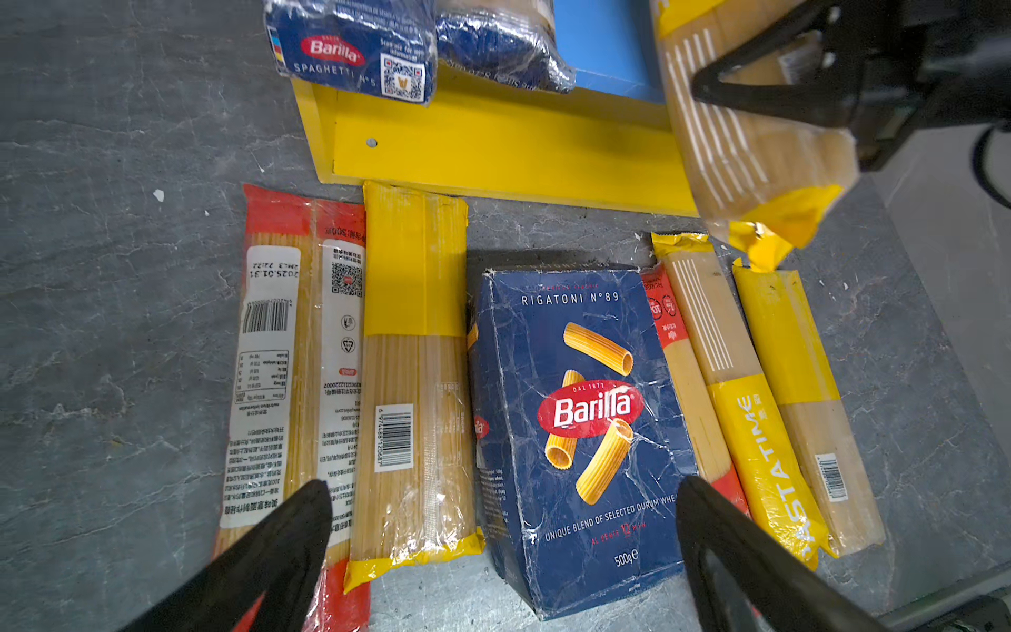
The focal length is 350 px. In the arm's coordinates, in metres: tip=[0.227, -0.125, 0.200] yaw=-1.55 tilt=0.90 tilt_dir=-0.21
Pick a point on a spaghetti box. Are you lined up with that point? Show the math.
Spaghetti box: at (350, 54)
Going straight down, the gripper lands at: (436, 482)
Offset right in the picture ≈ -0.065 m
Offset up in the picture ≈ 0.164 m
Picture right, in the arm's axes = (cos(yaw), sin(yaw)) = (cos(-1.55), sin(-1.55)) = (0.021, -1.000)
Picture up, in the arm's axes = (-sin(yaw), cos(yaw)) = (1.000, 0.021)
Move = offset right × picture right + offset up × picture up = -0.065 × (0.021, -1.000) + 0.164 × (1.000, 0.021) = (0.163, 0.068) m
Target = tip + move = (0.227, -0.125) + (0.163, 0.068) = (0.390, -0.057) m
Length of the move = √(0.163² + 0.068²) = 0.177 m
Lined up (within 0.02 m)? 0.177 ≥ 0.02, so no
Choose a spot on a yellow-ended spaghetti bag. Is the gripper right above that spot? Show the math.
Yellow-ended spaghetti bag: at (755, 153)
Going straight down, the gripper lands at: (436, 482)
Offset right in the picture ≈ 0.150 m
Offset up in the picture ≈ 0.160 m
Picture right, in the arm's axes = (cos(yaw), sin(yaw)) = (cos(-1.55), sin(-1.55)) = (0.021, -1.000)
Picture up, in the arm's axes = (-sin(yaw), cos(yaw)) = (1.000, 0.021)
Move = offset right × picture right + offset up × picture up = 0.150 × (0.021, -1.000) + 0.160 × (1.000, 0.021) = (0.163, -0.147) m
Target = tip + move = (0.227, -0.125) + (0.163, -0.147) = (0.390, -0.272) m
Length of the move = √(0.163² + (-0.147)²) = 0.219 m
Lined up (within 0.02 m)? 0.219 ≥ 0.02, so no
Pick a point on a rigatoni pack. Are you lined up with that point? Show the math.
Rigatoni pack: at (580, 427)
Going straight down, the gripper lands at: (436, 482)
Offset right in the picture ≈ 0.094 m
Offset up in the picture ≈ 0.031 m
Picture right, in the arm's axes = (cos(yaw), sin(yaw)) = (cos(-1.55), sin(-1.55)) = (0.021, -1.000)
Picture up, in the arm's axes = (-sin(yaw), cos(yaw)) = (1.000, 0.021)
Move = offset right × picture right + offset up × picture up = 0.094 × (0.021, -1.000) + 0.031 × (1.000, 0.021) = (0.033, -0.093) m
Target = tip + move = (0.227, -0.125) + (0.033, -0.093) = (0.260, -0.218) m
Length of the move = √(0.033² + (-0.093)²) = 0.099 m
Lined up (within 0.02 m)? 0.099 ≥ 0.02, so no
